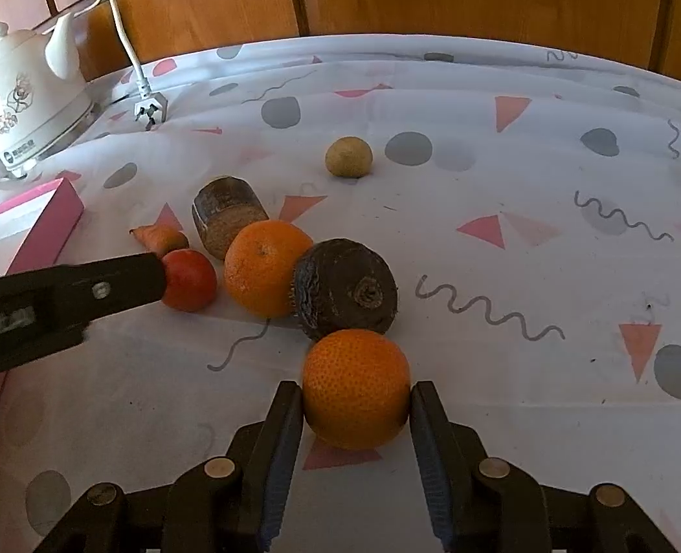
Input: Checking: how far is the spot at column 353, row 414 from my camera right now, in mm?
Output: Approximately 108 millimeters
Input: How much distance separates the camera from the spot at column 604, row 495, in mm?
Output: Approximately 59 millimeters
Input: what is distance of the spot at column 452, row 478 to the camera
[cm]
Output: Approximately 7.3 centimeters
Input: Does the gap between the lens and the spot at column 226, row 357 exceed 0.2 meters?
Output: No
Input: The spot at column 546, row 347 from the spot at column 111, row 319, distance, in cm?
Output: Approximately 20.0 centimeters
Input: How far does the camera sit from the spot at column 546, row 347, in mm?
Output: Approximately 144 millimeters
